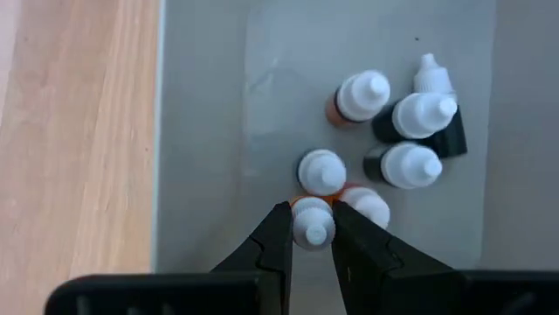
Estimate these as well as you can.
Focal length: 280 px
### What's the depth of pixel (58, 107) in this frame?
Its depth is about 14.1 centimetres.

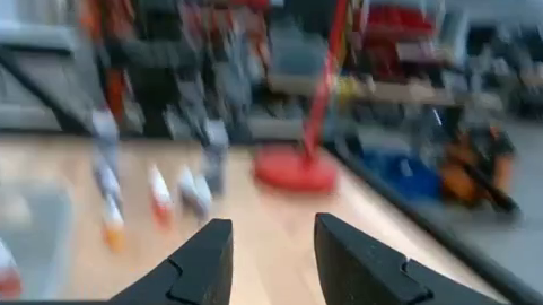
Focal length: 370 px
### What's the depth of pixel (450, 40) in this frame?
Its depth is about 455.5 centimetres.

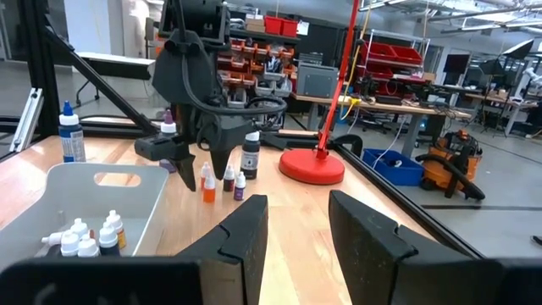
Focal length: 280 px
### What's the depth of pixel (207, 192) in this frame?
Its depth is about 44.3 centimetres.

